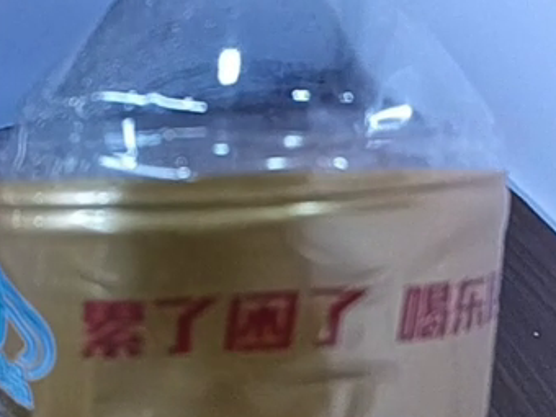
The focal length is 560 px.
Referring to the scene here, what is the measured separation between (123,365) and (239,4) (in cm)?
4.3

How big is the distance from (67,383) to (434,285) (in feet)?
0.120

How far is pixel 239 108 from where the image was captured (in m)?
0.055

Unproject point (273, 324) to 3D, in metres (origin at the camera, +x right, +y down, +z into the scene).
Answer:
(0.000, 0.010, 0.049)

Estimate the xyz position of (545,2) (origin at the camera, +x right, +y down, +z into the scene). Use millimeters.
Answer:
(298, -228, 540)

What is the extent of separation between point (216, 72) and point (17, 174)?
0.076 feet

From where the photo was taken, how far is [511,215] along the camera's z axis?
58.4cm

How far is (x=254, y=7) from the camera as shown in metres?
0.063

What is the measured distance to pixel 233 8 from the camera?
0.207 ft

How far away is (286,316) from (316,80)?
25 mm

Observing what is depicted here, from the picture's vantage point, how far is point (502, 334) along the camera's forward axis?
1.495 feet

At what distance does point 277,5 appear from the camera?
0.207ft

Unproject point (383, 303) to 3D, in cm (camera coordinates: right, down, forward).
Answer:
(1.0, 0.9, 5.1)

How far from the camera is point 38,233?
0.047m

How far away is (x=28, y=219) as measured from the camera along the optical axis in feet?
0.156

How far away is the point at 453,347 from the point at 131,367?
3.3 cm

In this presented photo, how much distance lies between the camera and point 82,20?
630 millimetres
